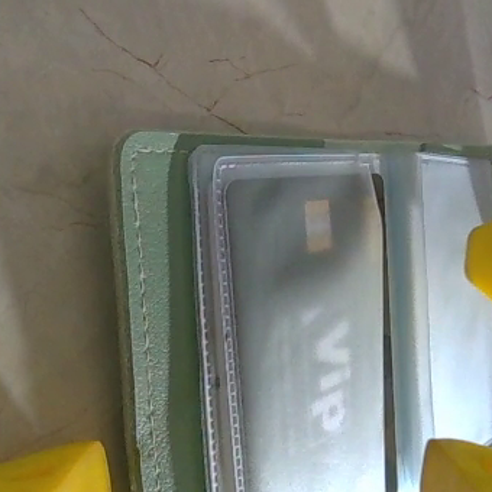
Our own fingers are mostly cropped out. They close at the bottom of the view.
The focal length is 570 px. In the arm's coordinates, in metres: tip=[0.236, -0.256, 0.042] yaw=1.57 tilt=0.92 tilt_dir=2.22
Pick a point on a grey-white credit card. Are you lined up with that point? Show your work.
Grey-white credit card: pixel (304, 356)
Where the gripper would land, going straight down: (207, 454)
Offset right in the picture ~ 0.024 m
Offset up in the picture ~ 0.015 m
Picture right, in the arm's axes = (cos(yaw), sin(yaw)) = (cos(1.57), sin(1.57)) = (0.001, 1.000)
Picture up, in the arm's axes = (-sin(yaw), cos(yaw)) = (-1.000, 0.001)
Move = offset right * picture right + offset up * picture up = 0.024 * (0.001, 1.000) + 0.015 * (-1.000, 0.001) = (-0.015, 0.024) m
Goal = tip + move = (0.236, -0.256) + (-0.015, 0.024) = (0.221, -0.232) m
Distance to move = sqrt((-0.015)**2 + 0.024**2) = 0.028 m
Lined up (within 0.02 m)? 0.028 >= 0.02, so no
